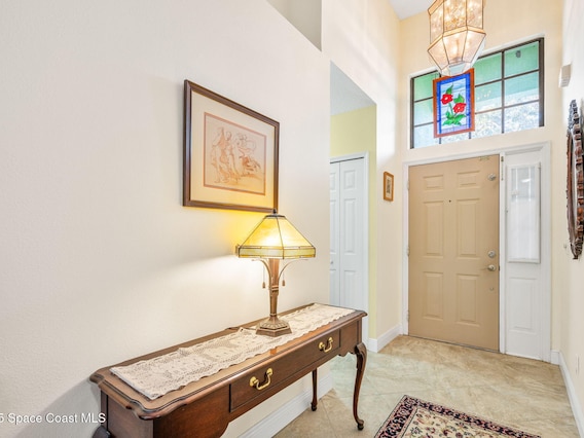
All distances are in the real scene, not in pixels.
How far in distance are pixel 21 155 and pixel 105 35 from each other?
0.55 meters

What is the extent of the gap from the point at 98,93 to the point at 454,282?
11.7 ft

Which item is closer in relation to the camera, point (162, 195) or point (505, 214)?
point (162, 195)

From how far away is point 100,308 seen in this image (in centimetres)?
118

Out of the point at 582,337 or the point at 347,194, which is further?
the point at 347,194

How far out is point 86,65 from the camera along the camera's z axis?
1.15m

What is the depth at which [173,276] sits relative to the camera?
1.42 m

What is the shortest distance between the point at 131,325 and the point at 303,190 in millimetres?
1355

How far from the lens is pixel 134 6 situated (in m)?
1.29

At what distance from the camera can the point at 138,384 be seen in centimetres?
103

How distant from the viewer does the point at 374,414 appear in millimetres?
2121

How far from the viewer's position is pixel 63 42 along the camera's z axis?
1096mm

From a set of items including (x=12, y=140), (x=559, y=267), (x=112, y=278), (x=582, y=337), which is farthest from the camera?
(x=559, y=267)

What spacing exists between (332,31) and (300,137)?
103cm

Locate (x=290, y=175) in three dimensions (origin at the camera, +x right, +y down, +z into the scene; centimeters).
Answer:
(-1, -29, 211)

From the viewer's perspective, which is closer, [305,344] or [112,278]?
[112,278]

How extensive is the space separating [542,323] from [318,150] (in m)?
2.72

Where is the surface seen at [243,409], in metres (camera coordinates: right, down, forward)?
(-0.18, 0.72, 1.19)

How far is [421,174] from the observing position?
367 centimetres

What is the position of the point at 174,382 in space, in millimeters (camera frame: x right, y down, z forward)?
(-385, 537, 1038)

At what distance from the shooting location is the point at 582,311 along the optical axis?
193cm

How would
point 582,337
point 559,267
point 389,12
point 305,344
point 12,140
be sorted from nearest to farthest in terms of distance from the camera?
point 12,140
point 305,344
point 582,337
point 559,267
point 389,12

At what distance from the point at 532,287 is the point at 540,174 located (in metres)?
1.10
